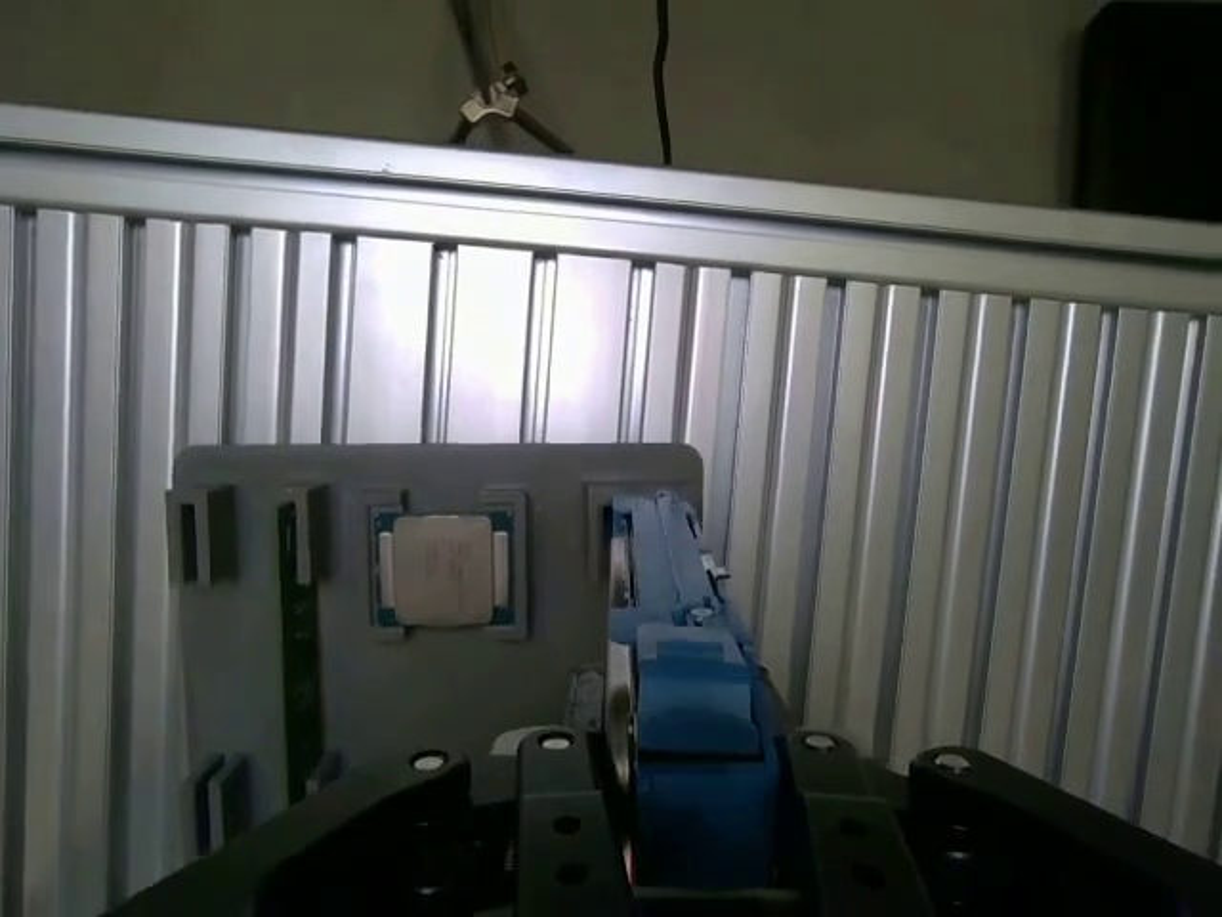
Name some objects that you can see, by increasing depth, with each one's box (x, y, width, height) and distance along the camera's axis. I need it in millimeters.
green RAM stick: [277, 502, 48, 302], 283 mm
gray plastic tray: [168, 445, 535, 407], 298 mm

